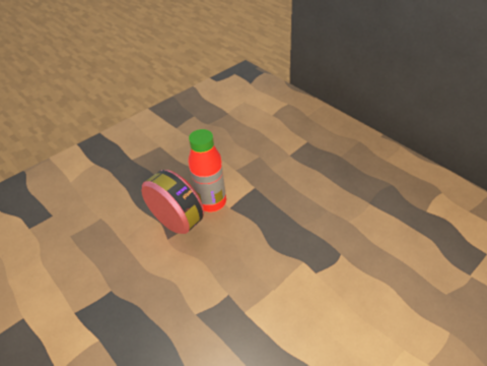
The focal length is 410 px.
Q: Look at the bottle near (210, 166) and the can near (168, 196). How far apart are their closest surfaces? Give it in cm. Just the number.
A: 1.8
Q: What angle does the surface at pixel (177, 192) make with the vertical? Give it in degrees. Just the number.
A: 60
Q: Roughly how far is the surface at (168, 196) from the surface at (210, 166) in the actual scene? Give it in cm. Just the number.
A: 6.5
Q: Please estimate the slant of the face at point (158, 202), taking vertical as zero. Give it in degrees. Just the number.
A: 0
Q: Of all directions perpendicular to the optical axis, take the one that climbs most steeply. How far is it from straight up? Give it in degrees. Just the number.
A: 46
